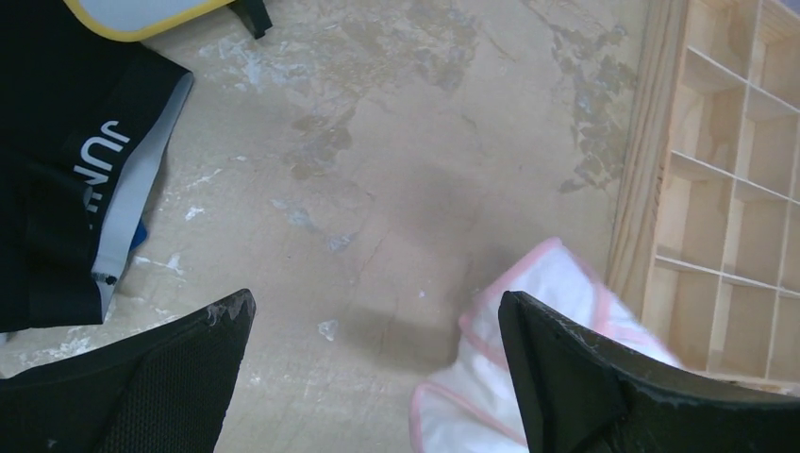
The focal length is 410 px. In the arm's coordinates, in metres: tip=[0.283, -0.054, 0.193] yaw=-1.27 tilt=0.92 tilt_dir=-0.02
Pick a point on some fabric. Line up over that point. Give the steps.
Fabric: at (92, 92)
Where the gripper would land: (305, 268)
Offset right in the image ≈ -0.132 m
Offset up in the image ≈ 0.110 m
Image right, in the arm's axes = (cos(yaw), sin(yaw)) = (cos(-1.27), sin(-1.27)) = (0.296, -0.955)
Image up, in the arm's axes = (-sin(yaw), cos(yaw)) = (0.955, 0.296)
Move = offset right * image right + offset up * image up = -0.132 * (0.296, -0.955) + 0.110 * (0.955, 0.296) = (0.066, 0.159) m
New position = tip + move = (0.283, -0.054) + (0.066, 0.159) = (0.349, 0.105) m
Length of the move = sqrt(0.066^2 + 0.159^2) = 0.172 m
Lined up before moving (within 0.02 m)? 0.172 >= 0.02, so no
